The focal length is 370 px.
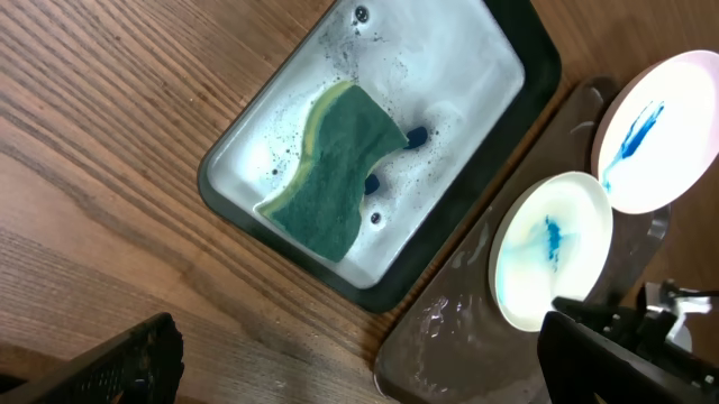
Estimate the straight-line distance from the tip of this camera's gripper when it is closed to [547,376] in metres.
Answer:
0.05

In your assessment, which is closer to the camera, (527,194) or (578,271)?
(527,194)

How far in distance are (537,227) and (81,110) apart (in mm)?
411

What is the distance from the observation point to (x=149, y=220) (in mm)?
243

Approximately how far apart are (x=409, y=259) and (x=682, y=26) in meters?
0.44

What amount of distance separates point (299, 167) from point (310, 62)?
0.07 meters

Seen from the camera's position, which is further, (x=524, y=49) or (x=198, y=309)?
(x=524, y=49)

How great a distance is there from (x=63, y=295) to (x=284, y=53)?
21.6 cm

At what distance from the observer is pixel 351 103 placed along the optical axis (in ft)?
0.81

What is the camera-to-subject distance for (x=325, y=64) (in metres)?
0.26

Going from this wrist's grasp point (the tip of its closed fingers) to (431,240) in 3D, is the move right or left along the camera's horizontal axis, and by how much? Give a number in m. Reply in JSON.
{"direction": "right", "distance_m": 0.062}

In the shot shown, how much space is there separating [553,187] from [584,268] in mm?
138

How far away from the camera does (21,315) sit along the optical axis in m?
0.23

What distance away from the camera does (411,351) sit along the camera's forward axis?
0.36 m

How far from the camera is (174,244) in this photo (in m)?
0.25

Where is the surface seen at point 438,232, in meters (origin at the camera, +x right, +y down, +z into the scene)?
(0.067, 0.026, 0.312)

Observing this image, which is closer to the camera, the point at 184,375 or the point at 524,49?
the point at 184,375

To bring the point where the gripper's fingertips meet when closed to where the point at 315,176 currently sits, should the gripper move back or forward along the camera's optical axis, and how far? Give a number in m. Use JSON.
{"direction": "forward", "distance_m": 0.160}

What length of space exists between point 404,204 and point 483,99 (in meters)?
0.12

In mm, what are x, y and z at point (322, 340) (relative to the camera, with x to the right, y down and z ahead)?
(-33, 122, 322)

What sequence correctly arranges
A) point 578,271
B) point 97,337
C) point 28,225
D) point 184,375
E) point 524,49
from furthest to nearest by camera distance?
point 578,271 > point 524,49 > point 184,375 > point 97,337 > point 28,225

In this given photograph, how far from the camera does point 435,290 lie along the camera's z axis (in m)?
0.35

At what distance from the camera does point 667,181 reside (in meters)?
0.47

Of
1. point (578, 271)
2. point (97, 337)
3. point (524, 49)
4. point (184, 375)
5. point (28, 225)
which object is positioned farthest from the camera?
point (578, 271)

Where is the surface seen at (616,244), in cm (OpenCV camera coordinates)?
(33.4, 5.4, 47.2)

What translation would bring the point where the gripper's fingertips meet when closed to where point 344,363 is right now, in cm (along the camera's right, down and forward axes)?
(-1.4, 11.5, 24.2)

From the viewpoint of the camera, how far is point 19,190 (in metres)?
0.21
